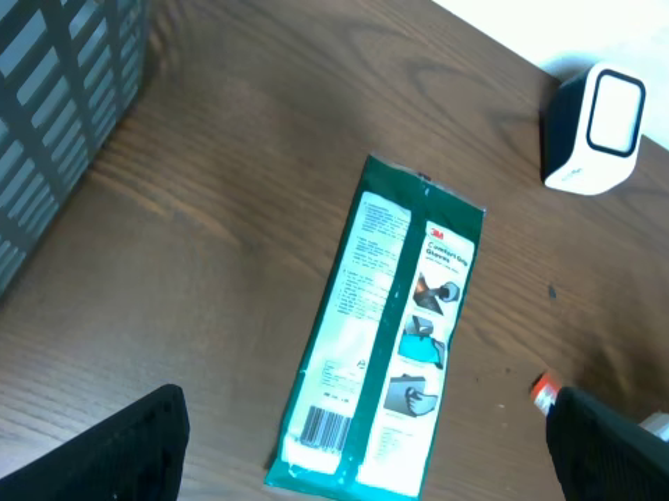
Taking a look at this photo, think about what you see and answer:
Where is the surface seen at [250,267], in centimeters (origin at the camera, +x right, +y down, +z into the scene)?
(-7.0, 1.5, 38.7)

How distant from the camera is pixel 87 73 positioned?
0.264m

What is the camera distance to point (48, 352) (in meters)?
0.333

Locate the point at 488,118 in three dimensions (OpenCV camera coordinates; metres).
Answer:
(0.174, -0.148, 0.498)

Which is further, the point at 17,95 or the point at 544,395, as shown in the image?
the point at 544,395

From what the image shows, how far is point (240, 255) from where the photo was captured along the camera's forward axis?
0.386m

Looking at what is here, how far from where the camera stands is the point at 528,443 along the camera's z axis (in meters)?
0.436

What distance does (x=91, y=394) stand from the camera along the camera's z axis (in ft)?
1.100

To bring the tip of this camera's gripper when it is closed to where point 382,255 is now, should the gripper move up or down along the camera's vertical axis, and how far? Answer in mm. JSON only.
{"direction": "up", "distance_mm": 29}

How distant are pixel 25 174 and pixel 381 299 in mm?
270

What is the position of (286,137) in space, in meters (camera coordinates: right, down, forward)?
(-0.043, -0.104, 0.419)

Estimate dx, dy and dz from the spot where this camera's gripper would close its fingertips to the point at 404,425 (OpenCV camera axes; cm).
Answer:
(5.6, 11.7, 29.2)

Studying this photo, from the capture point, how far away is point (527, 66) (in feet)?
1.751

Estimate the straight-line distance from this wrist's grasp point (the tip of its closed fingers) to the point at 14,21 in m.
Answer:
0.196

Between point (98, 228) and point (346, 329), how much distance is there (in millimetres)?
211

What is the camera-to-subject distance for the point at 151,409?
0.277 ft

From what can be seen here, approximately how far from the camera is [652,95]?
0.523 metres

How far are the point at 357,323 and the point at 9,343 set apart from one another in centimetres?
25.4

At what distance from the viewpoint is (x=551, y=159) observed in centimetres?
49.3

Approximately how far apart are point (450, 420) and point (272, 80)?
36.0 centimetres

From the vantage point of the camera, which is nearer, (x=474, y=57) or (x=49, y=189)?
(x=49, y=189)

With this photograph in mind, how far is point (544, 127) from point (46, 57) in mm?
491

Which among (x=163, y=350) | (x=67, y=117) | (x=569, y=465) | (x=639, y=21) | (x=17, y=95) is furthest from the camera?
(x=639, y=21)

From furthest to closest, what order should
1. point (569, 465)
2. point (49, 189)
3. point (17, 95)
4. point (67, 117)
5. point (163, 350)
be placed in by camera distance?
1. point (163, 350)
2. point (49, 189)
3. point (67, 117)
4. point (17, 95)
5. point (569, 465)

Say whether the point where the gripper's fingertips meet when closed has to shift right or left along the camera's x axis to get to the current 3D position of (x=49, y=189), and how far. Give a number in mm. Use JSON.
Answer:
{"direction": "left", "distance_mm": 183}

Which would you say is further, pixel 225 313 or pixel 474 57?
pixel 474 57

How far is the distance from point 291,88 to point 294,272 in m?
0.175
